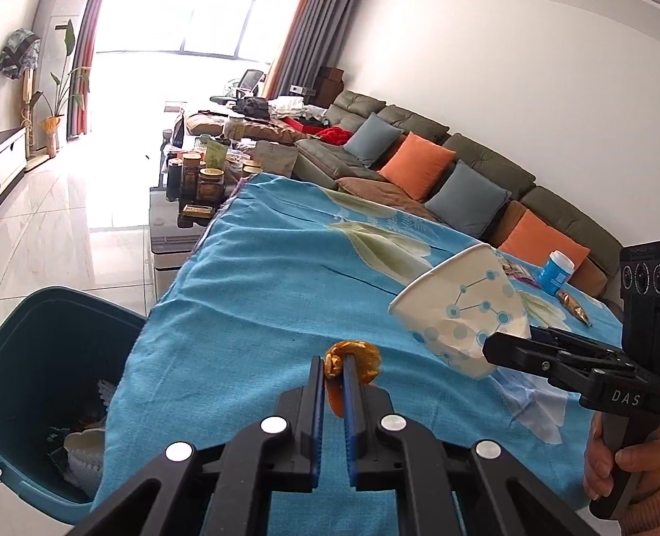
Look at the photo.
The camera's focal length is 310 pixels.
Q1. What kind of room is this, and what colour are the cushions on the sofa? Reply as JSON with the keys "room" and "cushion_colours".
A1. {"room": "living room", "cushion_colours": ["orange", "grey-blue"]}

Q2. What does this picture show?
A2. A gripper holds a crumpled gold-coloured piece over a cloth-covered table, while another gripper holds a patterned paper cup, with a sofa and a bright window behind.

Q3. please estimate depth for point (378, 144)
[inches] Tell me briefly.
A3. 83.9 in.

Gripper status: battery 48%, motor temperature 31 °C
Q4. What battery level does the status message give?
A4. 48%

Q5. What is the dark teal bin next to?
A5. The cloth-covered table

